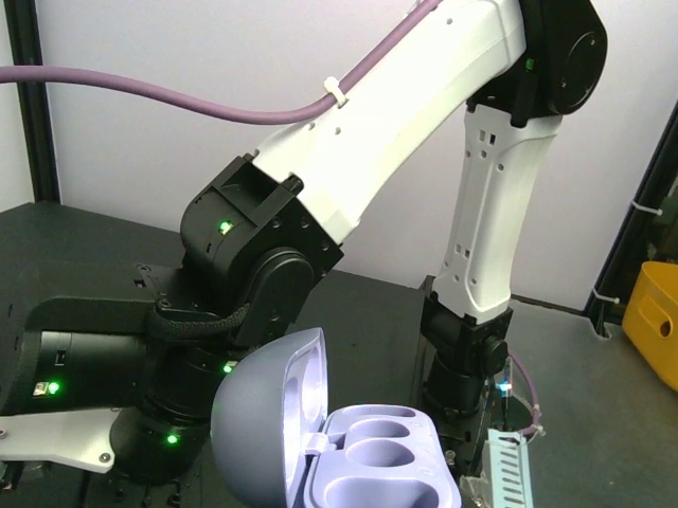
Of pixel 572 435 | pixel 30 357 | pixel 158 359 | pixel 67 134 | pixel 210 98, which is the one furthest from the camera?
pixel 67 134

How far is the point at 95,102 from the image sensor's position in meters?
0.84

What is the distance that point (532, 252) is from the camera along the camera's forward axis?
75.8 cm

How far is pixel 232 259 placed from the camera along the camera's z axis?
0.23 m

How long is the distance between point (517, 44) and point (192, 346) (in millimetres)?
265

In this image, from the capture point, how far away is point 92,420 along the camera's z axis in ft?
0.89

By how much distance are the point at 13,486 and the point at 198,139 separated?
648mm

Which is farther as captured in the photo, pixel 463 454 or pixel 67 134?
pixel 67 134

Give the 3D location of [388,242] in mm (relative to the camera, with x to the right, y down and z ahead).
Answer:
(89, -20, 813)

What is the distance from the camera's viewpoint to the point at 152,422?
0.869 feet

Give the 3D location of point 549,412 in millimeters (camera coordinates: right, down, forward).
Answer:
(260, 196, 545)

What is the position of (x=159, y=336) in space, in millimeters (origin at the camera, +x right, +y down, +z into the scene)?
(-87, 40, 232)

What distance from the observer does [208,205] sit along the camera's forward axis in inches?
10.40

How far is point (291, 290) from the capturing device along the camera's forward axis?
24.6 cm

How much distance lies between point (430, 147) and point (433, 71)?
475 millimetres

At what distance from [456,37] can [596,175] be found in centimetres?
53.5

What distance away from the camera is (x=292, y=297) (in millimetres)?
249

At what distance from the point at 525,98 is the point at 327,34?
1.532 feet

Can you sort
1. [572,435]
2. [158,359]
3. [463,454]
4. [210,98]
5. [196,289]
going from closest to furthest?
1. [158,359]
2. [196,289]
3. [463,454]
4. [572,435]
5. [210,98]

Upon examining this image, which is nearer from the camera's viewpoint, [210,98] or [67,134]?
[210,98]

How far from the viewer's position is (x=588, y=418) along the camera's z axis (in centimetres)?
54.2

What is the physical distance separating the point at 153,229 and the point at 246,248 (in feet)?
2.19
